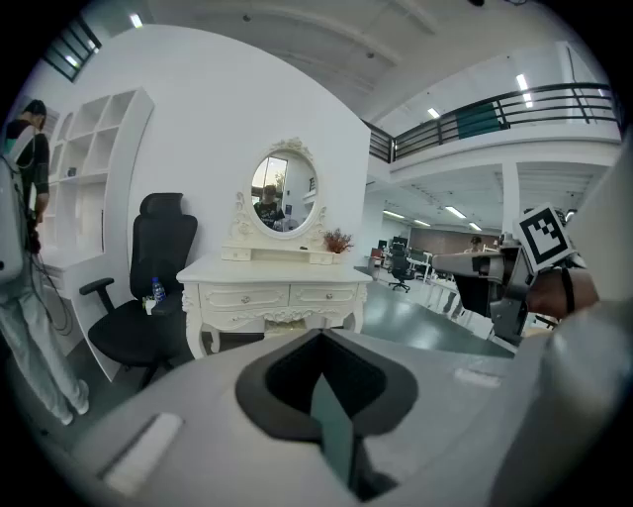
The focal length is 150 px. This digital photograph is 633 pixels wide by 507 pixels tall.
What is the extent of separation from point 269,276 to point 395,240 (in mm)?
5347

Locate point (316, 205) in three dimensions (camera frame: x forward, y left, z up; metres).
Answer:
(1.046, 0.013, 0.356)

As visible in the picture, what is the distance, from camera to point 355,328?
887 millimetres

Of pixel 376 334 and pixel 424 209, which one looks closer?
pixel 376 334

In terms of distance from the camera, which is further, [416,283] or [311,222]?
[416,283]

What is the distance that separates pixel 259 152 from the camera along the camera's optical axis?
0.826 metres

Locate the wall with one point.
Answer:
[198, 118]

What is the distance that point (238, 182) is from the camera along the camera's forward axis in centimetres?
87.6

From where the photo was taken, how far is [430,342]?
57.68 inches

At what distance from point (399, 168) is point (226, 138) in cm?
300.5

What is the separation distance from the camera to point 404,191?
3.372 meters

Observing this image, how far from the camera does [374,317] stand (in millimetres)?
2028

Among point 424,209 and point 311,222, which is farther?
point 424,209

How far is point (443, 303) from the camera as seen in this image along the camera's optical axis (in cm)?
257.4

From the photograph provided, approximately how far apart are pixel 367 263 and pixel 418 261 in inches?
74.26

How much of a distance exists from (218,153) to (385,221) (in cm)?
513.4

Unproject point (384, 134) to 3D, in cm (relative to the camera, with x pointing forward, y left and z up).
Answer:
(266.3, -149.2, 271.7)

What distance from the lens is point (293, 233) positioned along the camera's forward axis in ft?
3.325
